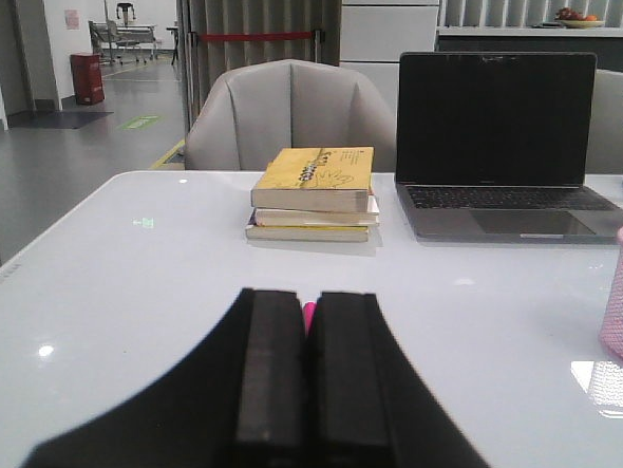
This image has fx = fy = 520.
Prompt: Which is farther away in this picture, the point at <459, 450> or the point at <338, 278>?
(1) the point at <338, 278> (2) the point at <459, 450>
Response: (1) the point at <338, 278>

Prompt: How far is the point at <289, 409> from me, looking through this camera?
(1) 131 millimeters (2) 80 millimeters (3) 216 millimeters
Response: (2) 80 millimeters

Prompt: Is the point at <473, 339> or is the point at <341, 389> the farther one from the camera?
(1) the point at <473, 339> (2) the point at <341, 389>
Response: (1) the point at <473, 339>

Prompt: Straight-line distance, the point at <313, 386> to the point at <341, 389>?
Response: 5 millimeters

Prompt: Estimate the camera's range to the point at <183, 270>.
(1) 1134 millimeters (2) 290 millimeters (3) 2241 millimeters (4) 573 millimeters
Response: (4) 573 millimeters

